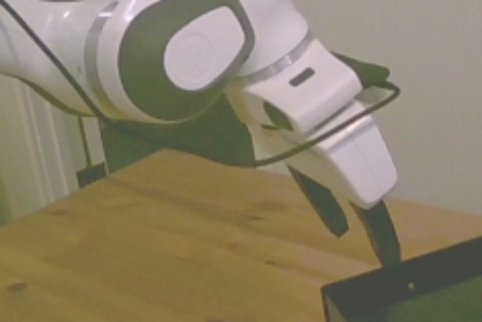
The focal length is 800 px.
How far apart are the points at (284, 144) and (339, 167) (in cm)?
11.2
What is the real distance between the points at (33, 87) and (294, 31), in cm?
21.0
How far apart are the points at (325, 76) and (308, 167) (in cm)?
10.3
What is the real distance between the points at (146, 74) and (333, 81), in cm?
14.5
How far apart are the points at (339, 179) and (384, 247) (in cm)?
9.7
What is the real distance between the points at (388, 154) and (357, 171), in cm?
2.9
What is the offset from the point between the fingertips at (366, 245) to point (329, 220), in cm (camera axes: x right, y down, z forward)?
-3.3, -1.8, 2.5
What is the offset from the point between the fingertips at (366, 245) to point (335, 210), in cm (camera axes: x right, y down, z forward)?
-2.7, -2.7, 2.6
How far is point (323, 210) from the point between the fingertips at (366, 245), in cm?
5.2
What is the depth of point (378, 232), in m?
0.675
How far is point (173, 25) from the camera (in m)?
0.542
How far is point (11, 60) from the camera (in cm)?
59.9
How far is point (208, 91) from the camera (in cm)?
55.9
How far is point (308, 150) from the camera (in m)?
0.653
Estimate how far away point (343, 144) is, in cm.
59.8
